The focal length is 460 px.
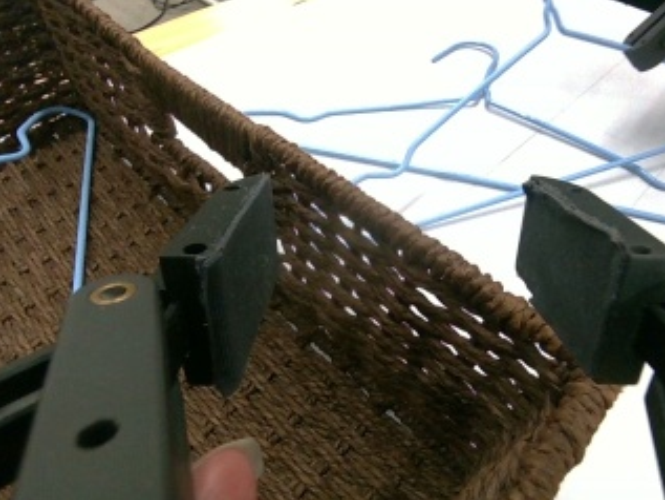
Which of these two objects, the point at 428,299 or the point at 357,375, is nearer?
the point at 428,299

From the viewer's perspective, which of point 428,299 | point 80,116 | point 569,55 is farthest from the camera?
point 569,55

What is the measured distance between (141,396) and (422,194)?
0.28 meters

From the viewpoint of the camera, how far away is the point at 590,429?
0.10 m

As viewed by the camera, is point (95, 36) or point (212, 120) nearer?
point (212, 120)

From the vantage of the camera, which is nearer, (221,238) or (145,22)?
(221,238)

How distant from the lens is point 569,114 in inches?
14.53

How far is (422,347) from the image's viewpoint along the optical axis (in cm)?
16.3

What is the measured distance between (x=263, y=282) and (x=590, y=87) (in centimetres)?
41.2

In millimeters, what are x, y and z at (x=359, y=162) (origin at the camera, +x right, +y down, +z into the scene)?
(21, -64, 332)

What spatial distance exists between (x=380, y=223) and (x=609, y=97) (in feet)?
1.16

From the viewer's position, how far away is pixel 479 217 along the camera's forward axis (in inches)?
11.74

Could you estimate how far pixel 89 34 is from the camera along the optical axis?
255 mm

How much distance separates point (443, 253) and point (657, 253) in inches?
2.59

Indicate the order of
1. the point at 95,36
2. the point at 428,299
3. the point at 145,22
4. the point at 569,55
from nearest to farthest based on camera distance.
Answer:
the point at 428,299 < the point at 95,36 < the point at 569,55 < the point at 145,22

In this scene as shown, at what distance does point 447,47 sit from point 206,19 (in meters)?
0.27

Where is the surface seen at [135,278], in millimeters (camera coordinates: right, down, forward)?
(-34, 5, 81)

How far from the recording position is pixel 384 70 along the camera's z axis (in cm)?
40.9

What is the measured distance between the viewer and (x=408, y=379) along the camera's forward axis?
0.18 metres

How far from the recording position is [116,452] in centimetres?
5.1

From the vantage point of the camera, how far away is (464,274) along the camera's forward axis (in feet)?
0.42

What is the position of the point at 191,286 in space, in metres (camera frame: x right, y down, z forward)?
(-0.024, 0.006, 0.079)

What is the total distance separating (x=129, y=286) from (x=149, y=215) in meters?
0.24
